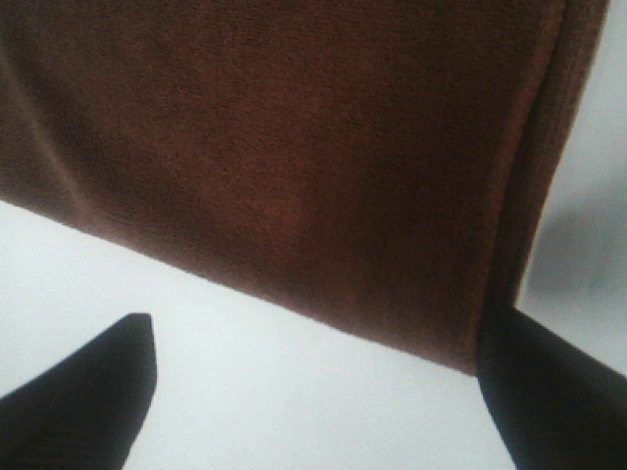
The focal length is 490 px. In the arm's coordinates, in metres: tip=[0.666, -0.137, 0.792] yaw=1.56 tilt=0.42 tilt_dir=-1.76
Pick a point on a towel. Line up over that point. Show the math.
Towel: at (295, 147)
Spot straight below the gripper: (349, 300)
Gap right in the image: about -0.019 m
Gap up in the image: about 0.043 m
Image right, in the arm's axes = (cos(yaw), sin(yaw)) = (cos(1.56), sin(1.56)) = (0.011, 1.000)
Image up, in the arm's axes = (-sin(yaw), cos(yaw)) = (-1.000, 0.011)
Move = gap right * image right + gap up * image up = -0.019 * (0.011, 1.000) + 0.043 * (-1.000, 0.011) = (-0.043, -0.019) m
New position = tip + move = (0.666, -0.137) + (-0.043, -0.019) = (0.623, -0.156) m
Length of the move = sqrt((-0.043)^2 + (-0.019)^2) = 0.047 m
Already lined up (within 0.02 m)? 0.047 >= 0.02, so no
